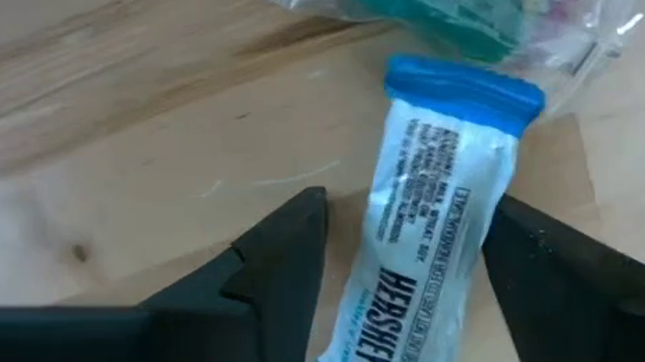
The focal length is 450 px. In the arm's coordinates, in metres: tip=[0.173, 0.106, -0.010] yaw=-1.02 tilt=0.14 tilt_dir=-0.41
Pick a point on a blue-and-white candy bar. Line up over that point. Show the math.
Blue-and-white candy bar: pixel (427, 230)
Spot straight below the gripper: (414, 213)
Gap right in the image ≈ -0.001 m
Gap up in the image ≈ 0.004 m
Image right, in the arm's axes = (cos(yaw), sin(yaw)) = (cos(-1.02), sin(-1.02)) = (0.523, -0.852)
Image up, in the arm's axes = (-sin(yaw), cos(yaw)) = (0.852, 0.523)
Move = gap right × image right + gap up × image up = -0.001 × (0.523, -0.852) + 0.004 × (0.852, 0.523) = (0.003, 0.003) m
New position = tip + move = (0.173, 0.106) + (0.003, 0.003) = (0.176, 0.109) m
Length of the move = √(0.003² + 0.003²) = 0.004 m
Lined up before moving (within 0.02 m)? 0.004 < 0.02, so yes
